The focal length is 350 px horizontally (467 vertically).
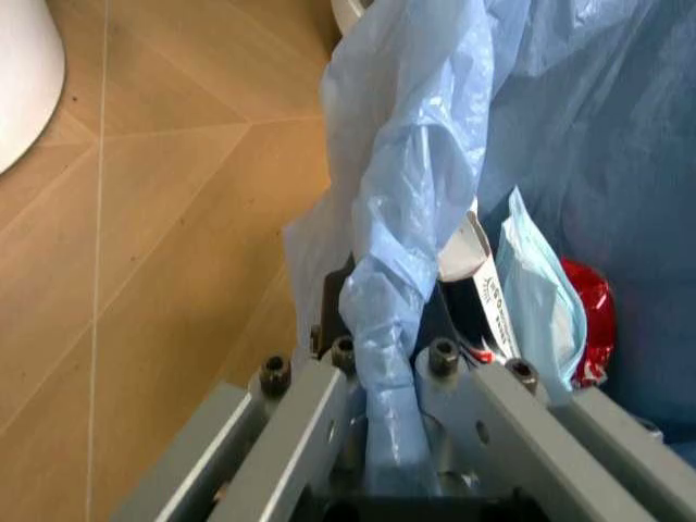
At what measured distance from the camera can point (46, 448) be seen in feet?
1.103

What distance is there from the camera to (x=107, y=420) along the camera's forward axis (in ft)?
1.159

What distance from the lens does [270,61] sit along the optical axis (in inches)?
22.08

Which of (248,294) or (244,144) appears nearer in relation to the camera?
(248,294)

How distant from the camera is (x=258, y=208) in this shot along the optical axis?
466 mm

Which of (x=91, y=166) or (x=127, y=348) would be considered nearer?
(x=127, y=348)

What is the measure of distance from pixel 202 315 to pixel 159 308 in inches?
1.91

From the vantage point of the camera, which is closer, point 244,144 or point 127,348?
point 127,348

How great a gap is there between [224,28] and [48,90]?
252 millimetres

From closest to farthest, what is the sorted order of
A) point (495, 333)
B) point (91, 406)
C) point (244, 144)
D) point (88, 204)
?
point (495, 333) < point (91, 406) < point (88, 204) < point (244, 144)

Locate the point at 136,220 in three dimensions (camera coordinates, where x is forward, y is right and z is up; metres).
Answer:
(0.431, -0.257, 0.040)

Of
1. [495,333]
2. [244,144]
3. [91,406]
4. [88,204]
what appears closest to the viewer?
[495,333]

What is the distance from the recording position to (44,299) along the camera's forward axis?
0.381 meters

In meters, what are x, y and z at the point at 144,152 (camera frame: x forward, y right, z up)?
(0.465, -0.267, 0.111)

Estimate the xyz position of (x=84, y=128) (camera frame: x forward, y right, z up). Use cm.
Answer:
(46.2, -34.5, 13.4)

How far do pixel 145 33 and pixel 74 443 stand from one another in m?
0.445

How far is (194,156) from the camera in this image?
1.562 ft

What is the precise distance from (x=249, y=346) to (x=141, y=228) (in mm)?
175

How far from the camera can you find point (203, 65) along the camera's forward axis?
534 mm

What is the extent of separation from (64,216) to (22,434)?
0.185 m

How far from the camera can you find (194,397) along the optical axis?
37.4cm

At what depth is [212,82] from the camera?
52.6 cm

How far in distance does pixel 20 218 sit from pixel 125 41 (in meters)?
0.246
